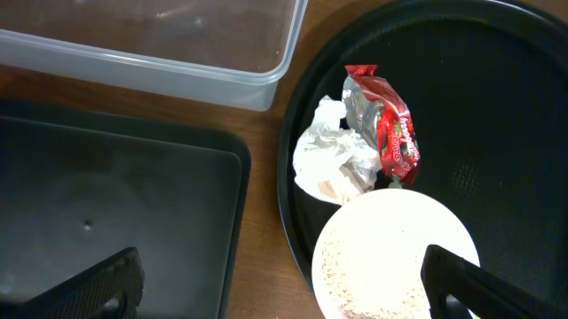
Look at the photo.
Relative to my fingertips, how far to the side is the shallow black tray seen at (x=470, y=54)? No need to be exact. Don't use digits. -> Right by nineteen centimetres.
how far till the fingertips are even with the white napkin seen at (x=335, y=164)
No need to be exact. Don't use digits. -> Fourteen centimetres.
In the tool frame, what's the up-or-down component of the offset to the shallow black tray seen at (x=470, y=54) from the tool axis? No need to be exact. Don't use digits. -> Up by four centimetres.
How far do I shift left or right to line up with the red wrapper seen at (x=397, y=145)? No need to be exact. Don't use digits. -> Right by nine centimetres.
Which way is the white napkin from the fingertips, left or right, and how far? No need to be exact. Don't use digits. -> Right by four centimetres.
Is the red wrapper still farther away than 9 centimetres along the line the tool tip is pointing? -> Yes.
